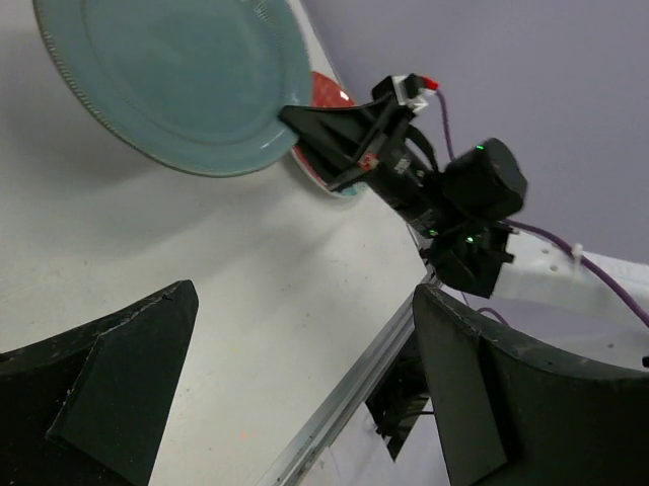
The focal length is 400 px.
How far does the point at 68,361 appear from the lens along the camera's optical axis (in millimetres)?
76

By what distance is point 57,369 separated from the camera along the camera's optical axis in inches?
2.85

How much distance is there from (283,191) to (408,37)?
1.242 ft

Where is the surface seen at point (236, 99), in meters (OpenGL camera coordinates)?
(-0.065, 0.120, -0.323)

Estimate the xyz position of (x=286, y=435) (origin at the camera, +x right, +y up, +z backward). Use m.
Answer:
(-0.036, -0.226, -0.473)

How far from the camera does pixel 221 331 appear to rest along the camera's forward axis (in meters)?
0.444

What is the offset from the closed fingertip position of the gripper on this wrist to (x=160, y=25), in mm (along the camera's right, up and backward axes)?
(-109, 179, -140)

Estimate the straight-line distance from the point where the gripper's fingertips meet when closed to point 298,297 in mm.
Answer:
391

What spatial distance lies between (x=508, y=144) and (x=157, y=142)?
608 mm

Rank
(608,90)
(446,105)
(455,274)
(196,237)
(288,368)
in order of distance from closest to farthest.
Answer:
1. (455,274)
2. (196,237)
3. (288,368)
4. (608,90)
5. (446,105)

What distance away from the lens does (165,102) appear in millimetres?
284

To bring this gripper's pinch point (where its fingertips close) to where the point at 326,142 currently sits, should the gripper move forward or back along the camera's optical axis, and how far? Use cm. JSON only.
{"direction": "forward", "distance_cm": 20.5}

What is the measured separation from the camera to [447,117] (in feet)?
2.340

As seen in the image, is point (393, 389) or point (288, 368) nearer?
point (288, 368)

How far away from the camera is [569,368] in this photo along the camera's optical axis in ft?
0.224

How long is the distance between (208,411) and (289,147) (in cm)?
28.1

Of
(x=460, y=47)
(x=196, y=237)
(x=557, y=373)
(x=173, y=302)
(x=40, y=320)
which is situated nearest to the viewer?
(x=557, y=373)

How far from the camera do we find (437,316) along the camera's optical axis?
119 mm

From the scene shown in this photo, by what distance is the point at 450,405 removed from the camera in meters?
0.107

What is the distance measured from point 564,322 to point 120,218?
789 mm

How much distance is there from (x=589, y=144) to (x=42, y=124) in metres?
0.726

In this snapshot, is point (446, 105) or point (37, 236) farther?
point (446, 105)

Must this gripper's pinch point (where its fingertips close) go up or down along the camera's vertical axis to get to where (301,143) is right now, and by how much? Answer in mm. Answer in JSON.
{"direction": "up", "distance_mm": 112}

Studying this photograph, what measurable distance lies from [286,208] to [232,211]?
0.091 meters

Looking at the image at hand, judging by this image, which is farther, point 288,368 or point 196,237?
point 288,368

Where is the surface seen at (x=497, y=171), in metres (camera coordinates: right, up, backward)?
(0.152, 0.064, -0.335)

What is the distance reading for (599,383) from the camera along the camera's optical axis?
0.167ft
